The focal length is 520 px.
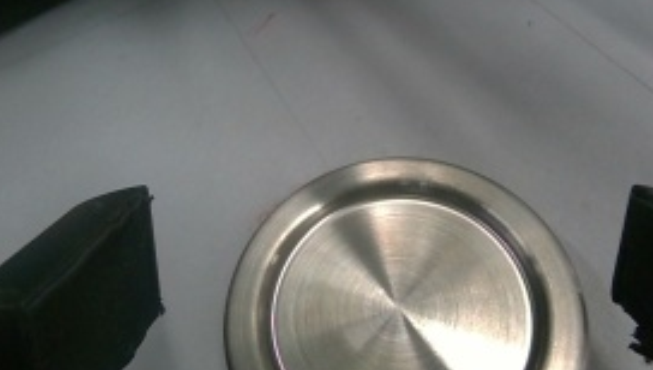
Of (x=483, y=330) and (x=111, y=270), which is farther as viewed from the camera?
(x=483, y=330)

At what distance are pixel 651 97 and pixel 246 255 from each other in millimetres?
122

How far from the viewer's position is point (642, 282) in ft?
0.279

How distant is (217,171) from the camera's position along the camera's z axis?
0.506 ft

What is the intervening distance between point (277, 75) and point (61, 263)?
0.381 ft

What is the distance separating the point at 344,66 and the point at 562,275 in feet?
0.322

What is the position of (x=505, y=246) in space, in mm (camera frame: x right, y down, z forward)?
(37, 13, 108)

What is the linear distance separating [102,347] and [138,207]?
0.022 meters

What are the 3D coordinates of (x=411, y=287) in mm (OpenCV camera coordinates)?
(17, 21, 107)

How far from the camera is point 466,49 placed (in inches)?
6.59

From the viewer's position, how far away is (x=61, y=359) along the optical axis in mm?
64

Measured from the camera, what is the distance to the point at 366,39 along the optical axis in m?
0.176

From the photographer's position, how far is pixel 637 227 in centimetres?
8.5

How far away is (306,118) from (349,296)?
6.9 cm

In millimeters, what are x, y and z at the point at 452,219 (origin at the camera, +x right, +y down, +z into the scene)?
(27, 8, 113)

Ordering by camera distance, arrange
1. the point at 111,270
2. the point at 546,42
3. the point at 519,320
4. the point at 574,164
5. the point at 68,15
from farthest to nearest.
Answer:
the point at 68,15 > the point at 546,42 > the point at 574,164 > the point at 519,320 > the point at 111,270

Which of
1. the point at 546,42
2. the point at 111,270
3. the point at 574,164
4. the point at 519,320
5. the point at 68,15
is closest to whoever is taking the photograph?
the point at 111,270

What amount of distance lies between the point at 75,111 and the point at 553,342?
0.525 feet

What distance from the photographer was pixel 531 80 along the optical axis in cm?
15.6

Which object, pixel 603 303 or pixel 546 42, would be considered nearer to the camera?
pixel 603 303

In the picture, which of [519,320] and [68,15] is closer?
[519,320]

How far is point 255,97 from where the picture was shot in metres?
0.168

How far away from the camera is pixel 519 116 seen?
150mm
